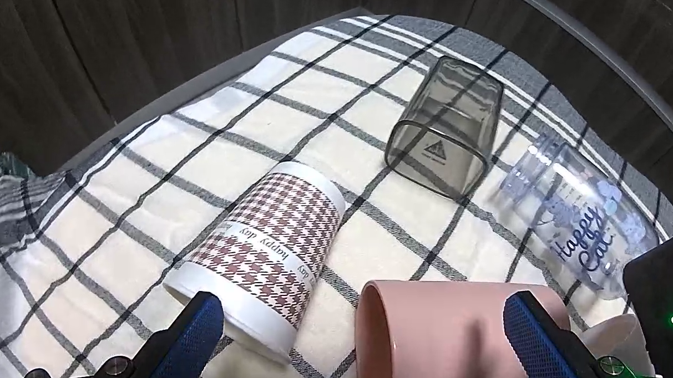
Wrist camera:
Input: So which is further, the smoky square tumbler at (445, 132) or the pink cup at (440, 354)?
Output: smoky square tumbler
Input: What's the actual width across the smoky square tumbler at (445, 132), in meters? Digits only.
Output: 0.062
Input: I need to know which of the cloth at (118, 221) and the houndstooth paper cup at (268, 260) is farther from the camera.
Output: cloth
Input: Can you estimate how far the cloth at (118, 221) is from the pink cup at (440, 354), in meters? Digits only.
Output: 0.226
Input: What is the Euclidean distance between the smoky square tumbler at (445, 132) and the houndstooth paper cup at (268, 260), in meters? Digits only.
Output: 0.126
